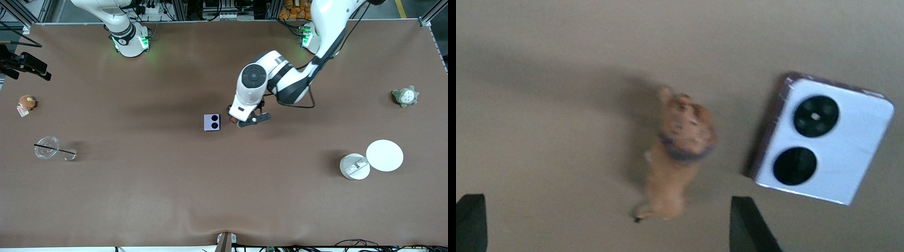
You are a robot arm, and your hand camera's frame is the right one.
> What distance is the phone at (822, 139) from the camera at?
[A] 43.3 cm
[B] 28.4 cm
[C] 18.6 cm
B
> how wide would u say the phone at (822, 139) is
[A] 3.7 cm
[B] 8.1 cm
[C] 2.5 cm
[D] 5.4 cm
B
